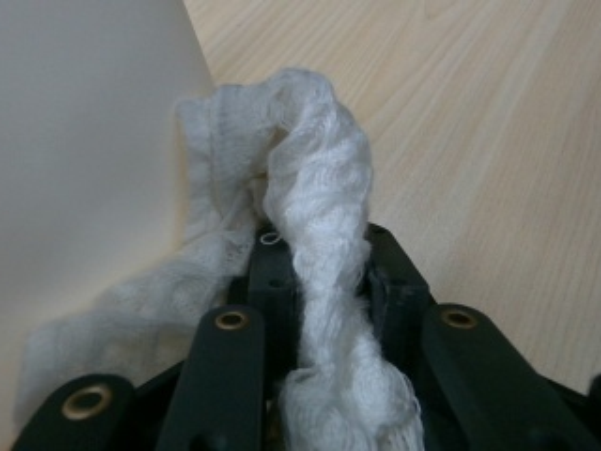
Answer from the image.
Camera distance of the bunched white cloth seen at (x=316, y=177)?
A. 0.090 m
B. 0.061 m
A
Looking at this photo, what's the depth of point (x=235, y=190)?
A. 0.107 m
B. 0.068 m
A
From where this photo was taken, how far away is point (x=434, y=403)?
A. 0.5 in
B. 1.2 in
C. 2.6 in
C
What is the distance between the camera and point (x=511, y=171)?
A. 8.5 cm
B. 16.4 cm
B
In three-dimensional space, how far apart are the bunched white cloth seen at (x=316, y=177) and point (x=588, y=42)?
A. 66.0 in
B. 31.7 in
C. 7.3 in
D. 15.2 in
C
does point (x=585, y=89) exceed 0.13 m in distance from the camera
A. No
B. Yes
B
